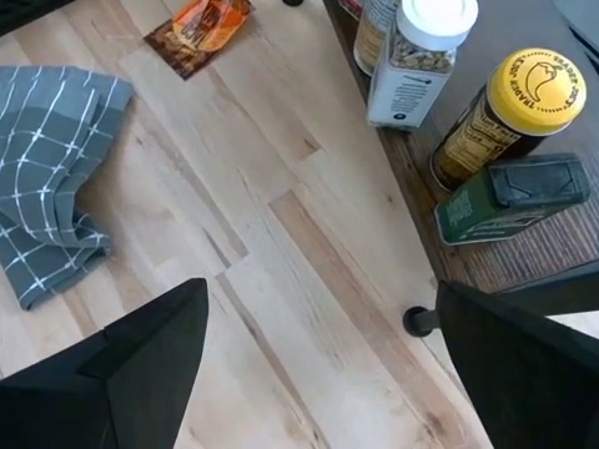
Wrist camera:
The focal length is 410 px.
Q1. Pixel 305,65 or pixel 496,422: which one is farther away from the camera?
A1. pixel 305,65

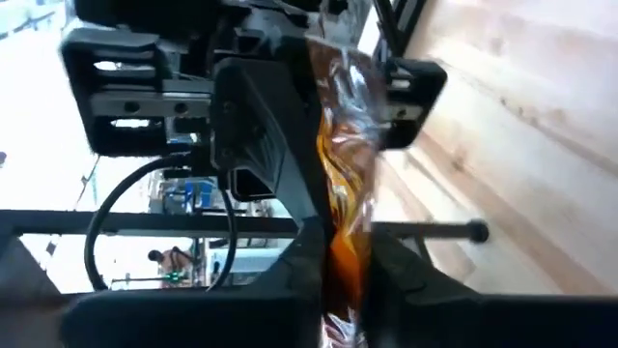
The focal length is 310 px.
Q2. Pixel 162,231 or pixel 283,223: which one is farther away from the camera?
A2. pixel 283,223

